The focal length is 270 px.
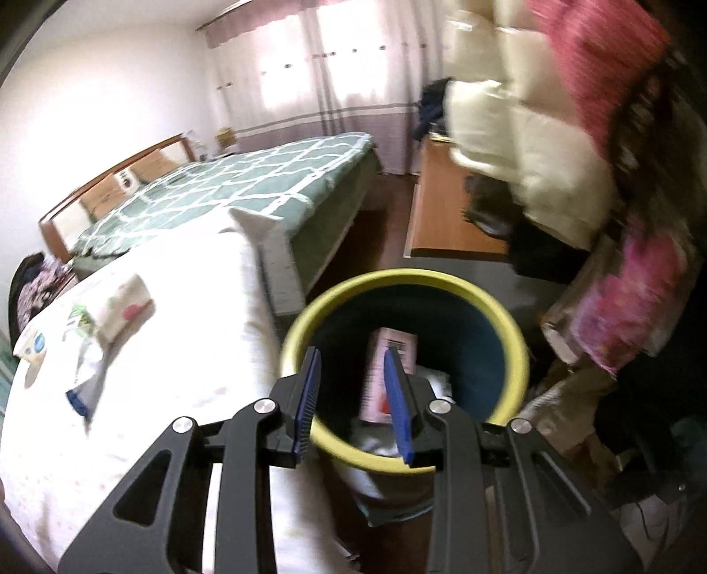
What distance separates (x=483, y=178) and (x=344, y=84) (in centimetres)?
259.6

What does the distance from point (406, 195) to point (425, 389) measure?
2.483 metres

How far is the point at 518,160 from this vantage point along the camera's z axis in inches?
9.04

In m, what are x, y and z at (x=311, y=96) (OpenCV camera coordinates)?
(-0.429, -2.098, 2.403)

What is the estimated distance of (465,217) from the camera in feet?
2.211

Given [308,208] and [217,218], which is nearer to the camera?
[217,218]

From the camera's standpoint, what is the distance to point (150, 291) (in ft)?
0.986

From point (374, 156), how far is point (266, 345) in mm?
2019

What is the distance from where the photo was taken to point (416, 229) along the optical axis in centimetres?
66.4

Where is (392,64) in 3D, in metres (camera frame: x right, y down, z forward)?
(0.413, -2.225, 1.992)

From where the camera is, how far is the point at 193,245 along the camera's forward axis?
1.164 feet

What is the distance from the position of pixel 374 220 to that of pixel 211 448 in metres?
2.121

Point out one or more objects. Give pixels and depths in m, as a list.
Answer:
- bin (516, 353): 0.216 m
- pink carton (376, 374): 0.324 m

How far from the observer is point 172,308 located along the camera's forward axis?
0.876 ft

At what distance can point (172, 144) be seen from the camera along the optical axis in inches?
87.82

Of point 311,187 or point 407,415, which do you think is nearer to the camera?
point 407,415

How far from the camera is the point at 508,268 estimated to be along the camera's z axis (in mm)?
544

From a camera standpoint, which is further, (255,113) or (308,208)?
(255,113)
